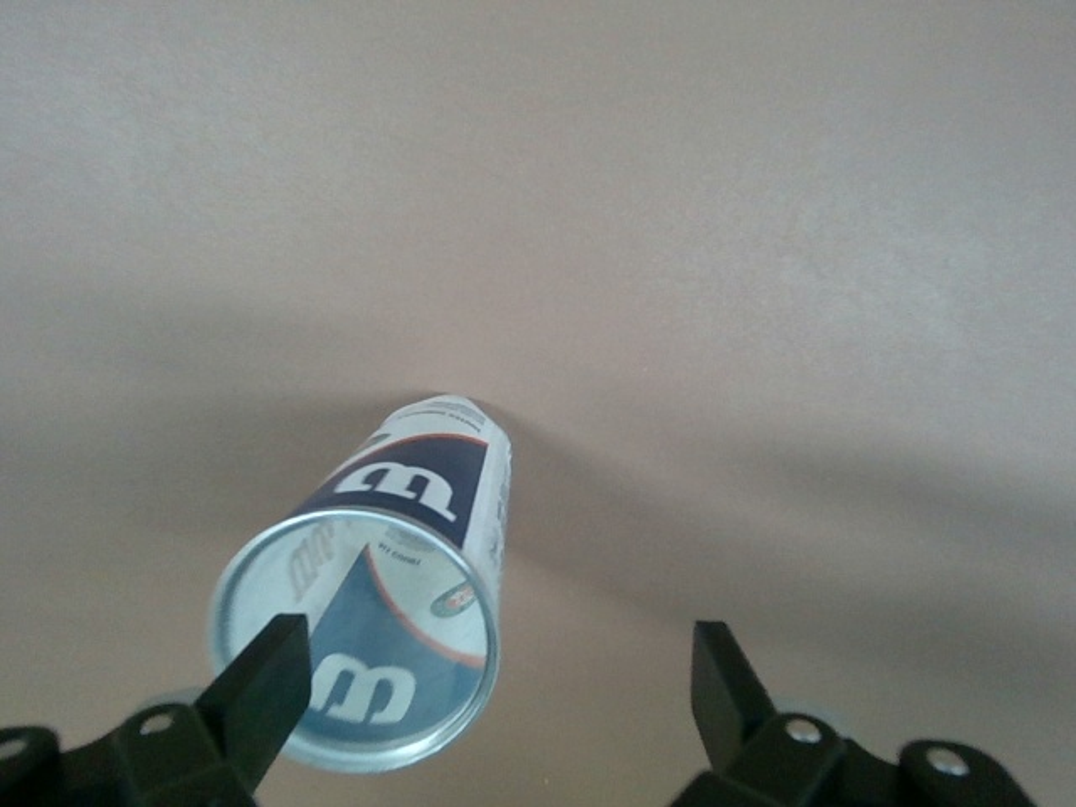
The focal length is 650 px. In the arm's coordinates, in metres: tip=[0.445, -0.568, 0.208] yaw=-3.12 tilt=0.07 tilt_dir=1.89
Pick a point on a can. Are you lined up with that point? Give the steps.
Can: pixel (421, 685)
Spot straight below the gripper: (504, 635)
Offset right in the image ≈ -0.026 m
Offset up in the image ≈ -0.022 m
Image right, in the arm's axes = (cos(yaw), sin(yaw)) = (cos(-3.12), sin(-3.12)) = (-1.000, -0.022)
Image up, in the arm's axes = (-sin(yaw), cos(yaw)) = (0.022, -1.000)
Move = offset right × image right + offset up × image up = -0.026 × (-1.000, -0.022) + (-0.022) × (0.022, -1.000) = (0.026, 0.023) m
New position = tip + move = (0.445, -0.568) + (0.026, 0.023) = (0.471, -0.545) m
Length of the move = √(0.026² + 0.023²) = 0.035 m
Lined up (within 0.02 m)? 0.035 ≥ 0.02, so no
